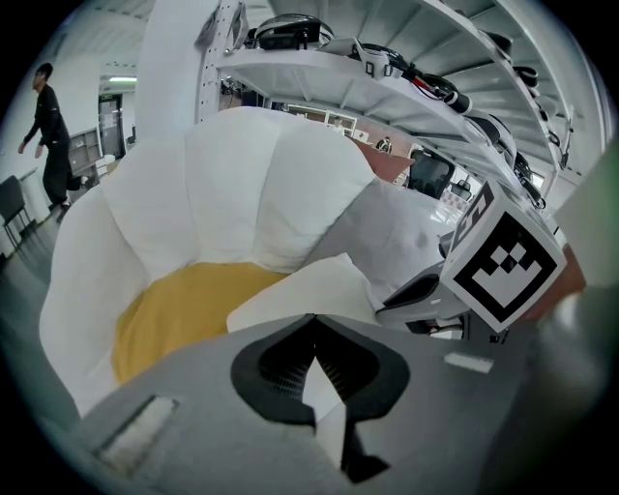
depth separation pixel (x=366, y=305) to pixel (x=358, y=143) (cm) = 64.2
pixel (x=228, y=220) distance from viewpoint (cm) = 28.7
nearer item, pixel (x=312, y=169) vs pixel (x=396, y=343) = pixel (x=396, y=343)
sensor-to-pixel (x=247, y=235) distance (cm) = 31.0
pixel (x=220, y=247) camera depth (cm) = 29.9
pixel (x=366, y=305) / pixel (x=358, y=143) distance (cm) = 101.5
